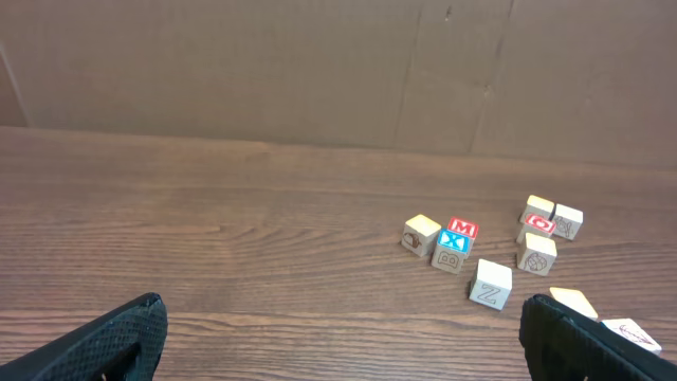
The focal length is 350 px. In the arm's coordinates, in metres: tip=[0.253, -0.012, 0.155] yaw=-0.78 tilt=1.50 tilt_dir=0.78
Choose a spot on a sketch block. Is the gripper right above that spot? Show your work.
Sketch block: at (492, 279)
Going straight down, the gripper lands: below the picture
Gap right in the picture ≈ 0.158 m
Gap up in the picture ≈ 0.167 m
Picture right, in the arm's axes = (cos(yaw), sin(yaw)) = (cos(-0.78), sin(-0.78)) = (0.711, -0.703)
Picture up, in the arm's axes = (-sin(yaw), cos(yaw)) = (0.703, 0.711)
Move = gap right · picture right + gap up · picture up = 0.158 · (0.711, -0.703) + 0.167 · (0.703, 0.711) = (0.230, 0.008) m
Goal = tip + move = (0.253, -0.012) + (0.230, 0.008) = (0.483, -0.004) m
Distance to move = √(0.230² + 0.008²) = 0.230 m
Lined up (within 0.02 m)? 0.230 ≥ 0.02, so no
